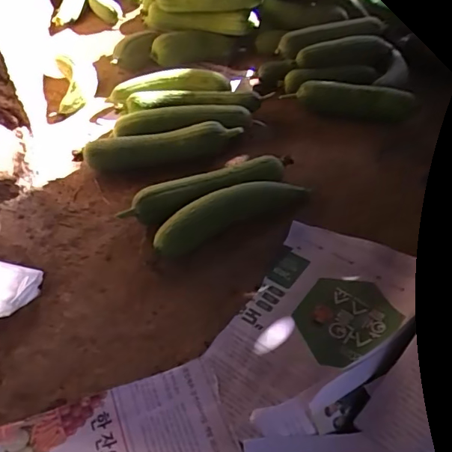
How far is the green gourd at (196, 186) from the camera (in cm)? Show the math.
Endpoints: (119, 217), (292, 159)
Actual size ≈ 25.2 cm
Size in the image = √((292 - 119)² + (217 - 159)²) = 182 px
Focal length ≈ 480 px
Depth = focal length · actual size / size in the image = 480 · 25.2 / 182 = 66.5 cm
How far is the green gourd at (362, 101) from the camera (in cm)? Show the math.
Endpoints: (295, 95), (413, 108)
Actual size ≈ 19.8 cm
Size in the image = √((413 - 295)² + (108 - 95)²) = 119 px
Depth = focal length · actual size / size in the image = 480 · 19.8 / 119 = 79.9 cm
